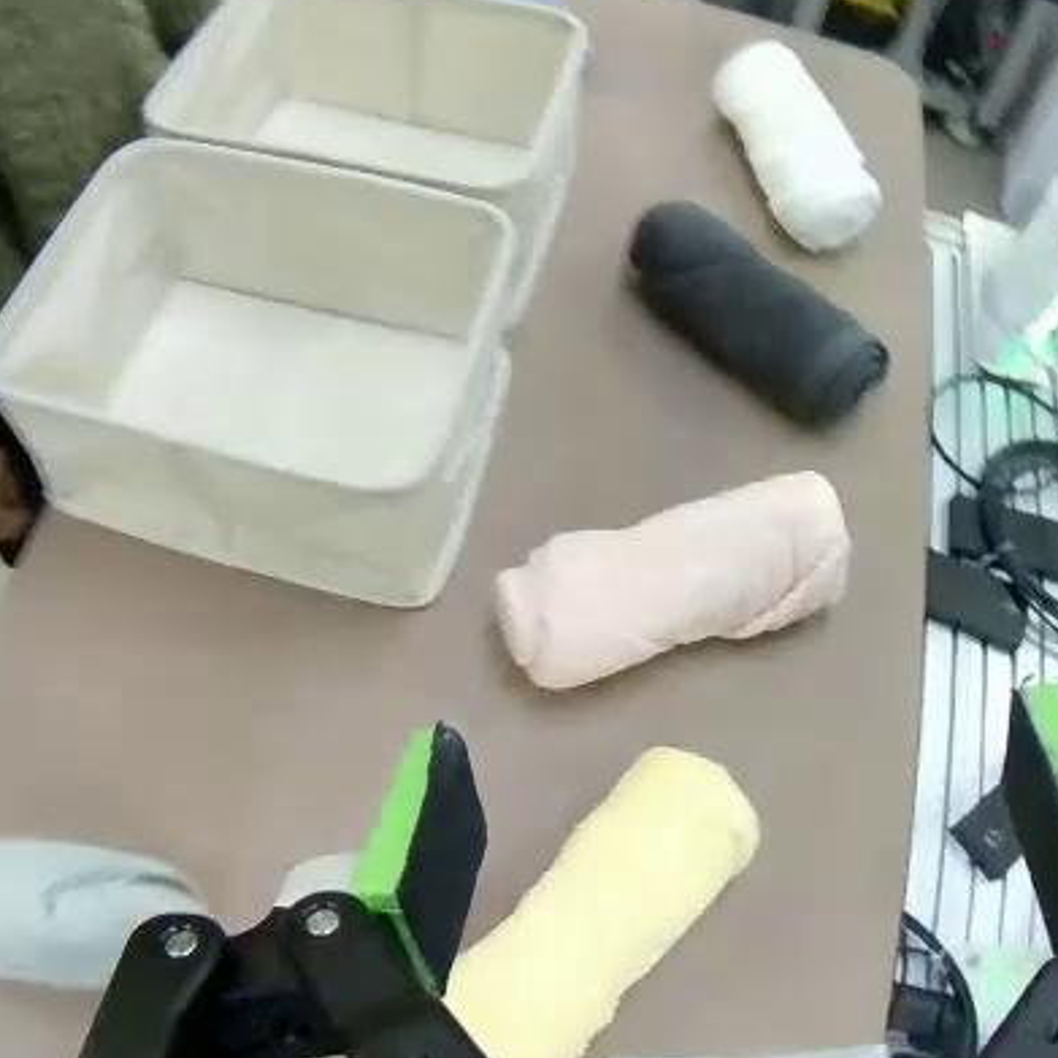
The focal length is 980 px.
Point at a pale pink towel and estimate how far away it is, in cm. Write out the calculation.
Location: (740, 561)
Opposite edges: (502, 629), (845, 532)
Size in the image = sqrt((845 - 502)^2 + (629 - 532)^2) = 356 px
Physical size ≈ 21.3 cm
Distance = focal length * physical size / size in the image = 980 * 21.3 / 356 = 58.6 cm
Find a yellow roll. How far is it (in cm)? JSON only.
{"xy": [645, 864], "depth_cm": 46.5}
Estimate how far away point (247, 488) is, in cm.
49.4
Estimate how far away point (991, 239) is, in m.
1.101
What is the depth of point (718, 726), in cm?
58.7
